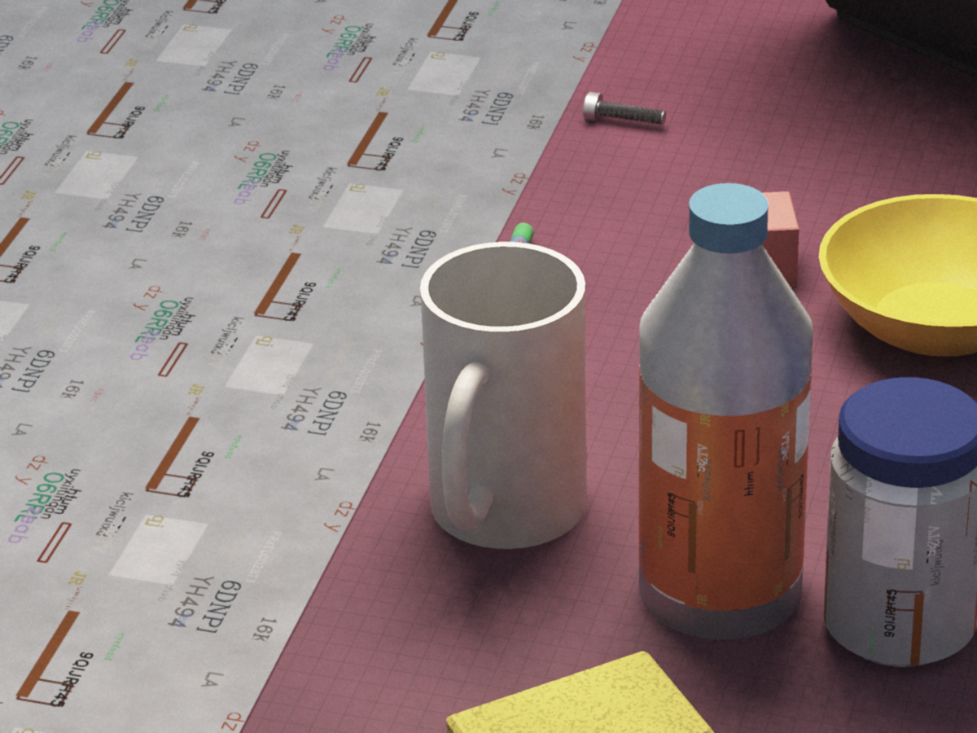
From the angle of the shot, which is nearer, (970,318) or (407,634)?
(407,634)

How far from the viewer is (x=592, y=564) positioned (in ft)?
4.160

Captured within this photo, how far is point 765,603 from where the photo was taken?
4.004 feet

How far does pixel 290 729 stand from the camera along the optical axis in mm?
1187

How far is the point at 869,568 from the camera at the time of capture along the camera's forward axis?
117.9 centimetres

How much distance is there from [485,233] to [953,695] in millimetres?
1613

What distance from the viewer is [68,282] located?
107.30 inches

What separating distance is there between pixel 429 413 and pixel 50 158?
1704 millimetres

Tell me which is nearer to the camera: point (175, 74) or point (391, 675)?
point (391, 675)

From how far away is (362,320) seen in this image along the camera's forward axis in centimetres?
266.1

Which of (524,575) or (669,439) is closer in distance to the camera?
(669,439)

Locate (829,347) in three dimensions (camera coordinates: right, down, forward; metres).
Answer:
(0.157, -0.009, 1.398)

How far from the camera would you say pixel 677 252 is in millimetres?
1470

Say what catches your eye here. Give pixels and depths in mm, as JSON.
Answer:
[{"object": "jar", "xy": [903, 523], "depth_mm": 1161}, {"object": "mug", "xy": [506, 393], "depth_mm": 1234}]

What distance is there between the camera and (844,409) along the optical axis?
1175 millimetres

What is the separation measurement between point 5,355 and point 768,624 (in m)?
1.505

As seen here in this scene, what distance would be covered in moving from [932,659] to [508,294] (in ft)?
0.780

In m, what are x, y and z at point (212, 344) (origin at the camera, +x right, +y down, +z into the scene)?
(-0.240, -0.020, 2.636)
